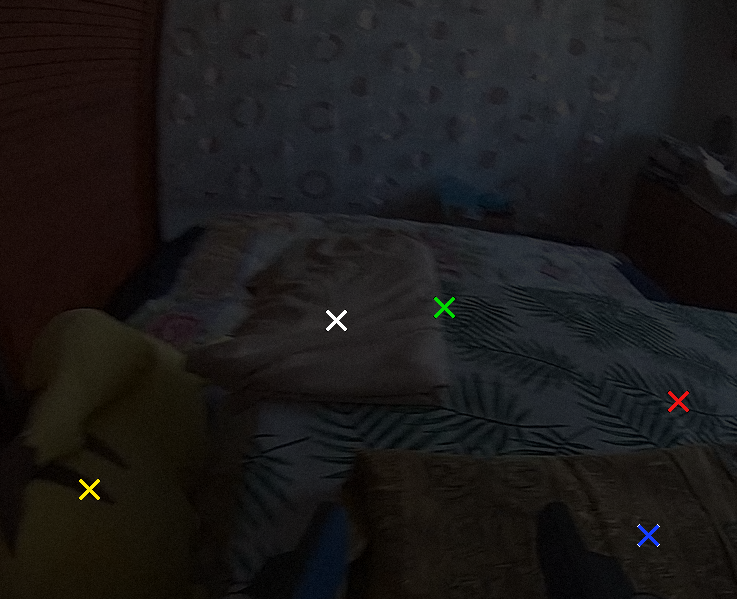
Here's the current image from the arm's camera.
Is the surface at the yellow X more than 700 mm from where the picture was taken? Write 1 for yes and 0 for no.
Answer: 0
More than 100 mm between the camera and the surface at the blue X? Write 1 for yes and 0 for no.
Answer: 1
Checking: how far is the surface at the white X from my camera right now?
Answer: It's about 367 mm away.
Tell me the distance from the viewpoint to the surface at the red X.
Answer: I'd say 338 mm.
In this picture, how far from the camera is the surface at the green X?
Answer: Roughly 445 mm from the viewpoint.
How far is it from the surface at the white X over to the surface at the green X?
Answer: The distance is about 123 mm.
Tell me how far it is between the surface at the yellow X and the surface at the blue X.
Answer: Straight line: 411 mm.
